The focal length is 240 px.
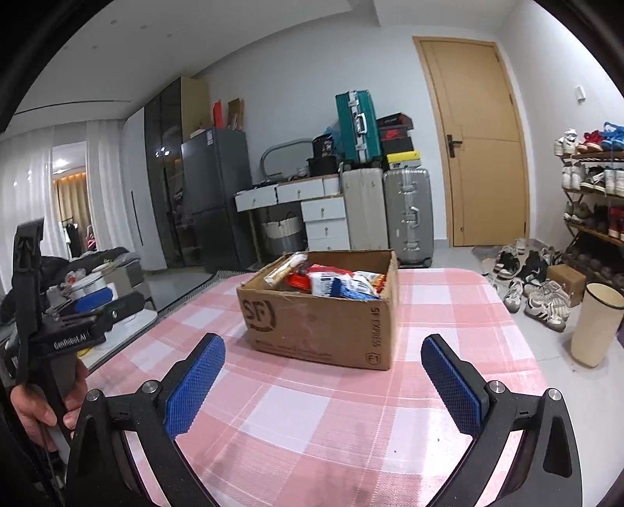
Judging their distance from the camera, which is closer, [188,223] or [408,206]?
[408,206]

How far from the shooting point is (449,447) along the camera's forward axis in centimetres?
15.2

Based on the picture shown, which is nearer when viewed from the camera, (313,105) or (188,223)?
(313,105)

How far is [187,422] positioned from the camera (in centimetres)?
6.2

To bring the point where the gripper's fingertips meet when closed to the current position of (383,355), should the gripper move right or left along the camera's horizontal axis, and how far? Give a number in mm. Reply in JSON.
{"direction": "right", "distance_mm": 67}

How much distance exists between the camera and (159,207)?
225.2 centimetres

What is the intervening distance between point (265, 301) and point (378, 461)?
21.9 cm

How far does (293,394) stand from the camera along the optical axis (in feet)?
0.833

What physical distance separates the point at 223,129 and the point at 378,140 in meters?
1.398

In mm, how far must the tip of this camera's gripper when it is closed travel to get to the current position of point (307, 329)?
152

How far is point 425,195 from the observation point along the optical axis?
1.550m

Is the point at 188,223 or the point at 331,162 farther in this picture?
the point at 188,223

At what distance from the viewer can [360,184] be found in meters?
1.651

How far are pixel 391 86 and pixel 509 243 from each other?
1925 millimetres

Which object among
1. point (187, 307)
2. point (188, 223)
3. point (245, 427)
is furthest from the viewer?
point (188, 223)

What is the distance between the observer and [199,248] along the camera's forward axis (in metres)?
2.202

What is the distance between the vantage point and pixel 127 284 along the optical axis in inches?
41.21

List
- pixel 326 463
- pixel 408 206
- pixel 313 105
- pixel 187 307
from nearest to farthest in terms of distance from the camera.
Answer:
pixel 326 463 → pixel 187 307 → pixel 408 206 → pixel 313 105

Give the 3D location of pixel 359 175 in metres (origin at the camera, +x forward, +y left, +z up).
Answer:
(1.632, -0.259, 0.676)

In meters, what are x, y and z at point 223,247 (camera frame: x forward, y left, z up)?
(2.100, 0.933, 0.201)

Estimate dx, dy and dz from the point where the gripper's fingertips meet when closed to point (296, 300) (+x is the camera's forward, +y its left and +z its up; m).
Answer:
(0.136, 0.031, 0.001)

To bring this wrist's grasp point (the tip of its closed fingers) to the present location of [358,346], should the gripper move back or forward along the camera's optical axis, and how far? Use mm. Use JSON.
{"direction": "forward", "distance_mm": 127}

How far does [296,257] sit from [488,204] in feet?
7.508

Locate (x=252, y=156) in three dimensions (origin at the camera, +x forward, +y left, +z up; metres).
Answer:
(2.198, 0.727, 1.157)

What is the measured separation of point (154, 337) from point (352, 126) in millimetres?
1764

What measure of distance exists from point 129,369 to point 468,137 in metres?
2.596

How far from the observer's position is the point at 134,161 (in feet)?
6.901
